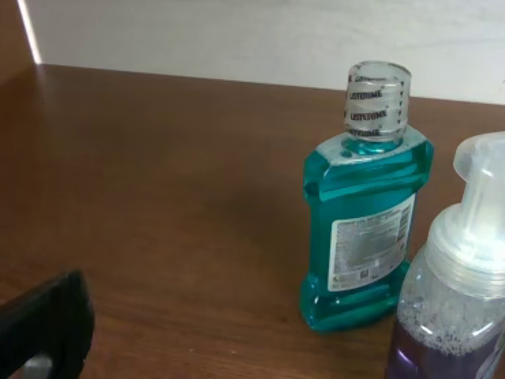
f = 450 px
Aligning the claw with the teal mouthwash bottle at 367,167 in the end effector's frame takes 30 millimetres right and 42 millimetres down.
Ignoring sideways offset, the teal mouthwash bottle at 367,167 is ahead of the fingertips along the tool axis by 125 millimetres.
